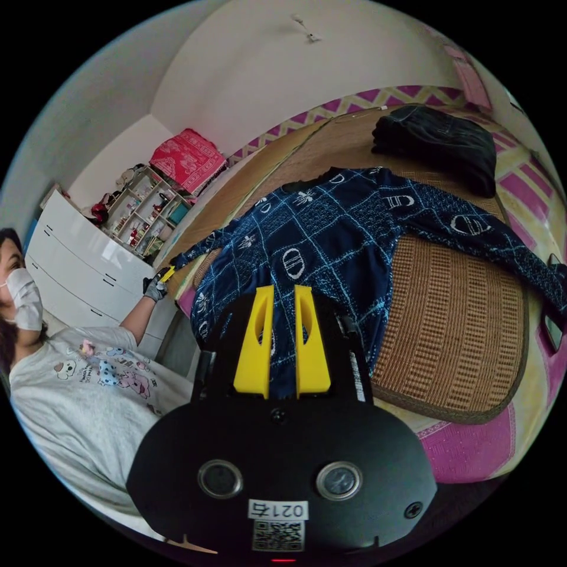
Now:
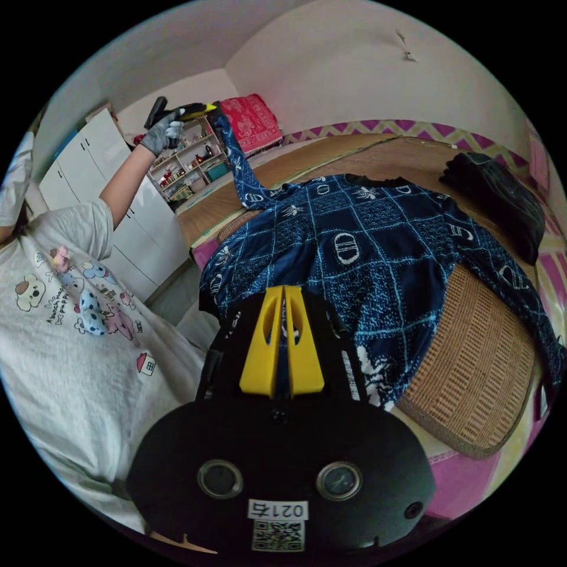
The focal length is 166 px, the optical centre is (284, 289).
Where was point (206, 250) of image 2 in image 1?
[187, 299]
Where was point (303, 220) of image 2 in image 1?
[255, 248]
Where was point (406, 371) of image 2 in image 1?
[367, 361]
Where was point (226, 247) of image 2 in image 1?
[201, 293]
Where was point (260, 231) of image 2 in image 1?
[224, 268]
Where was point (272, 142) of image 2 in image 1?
[218, 168]
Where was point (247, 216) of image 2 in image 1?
[212, 256]
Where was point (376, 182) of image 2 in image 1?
[311, 182]
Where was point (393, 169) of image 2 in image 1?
[326, 159]
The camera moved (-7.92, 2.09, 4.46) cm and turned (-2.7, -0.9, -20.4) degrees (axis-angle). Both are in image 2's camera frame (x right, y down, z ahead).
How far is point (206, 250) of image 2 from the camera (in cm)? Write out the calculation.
Same point in image 1: (187, 299)
Lens distortion: too large to triangulate
Depth by eye ≈ 57.9 cm
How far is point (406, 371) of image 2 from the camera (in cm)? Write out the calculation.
Same point in image 1: (367, 361)
Lens distortion: too large to triangulate
Depth by eye ≈ 16.5 cm
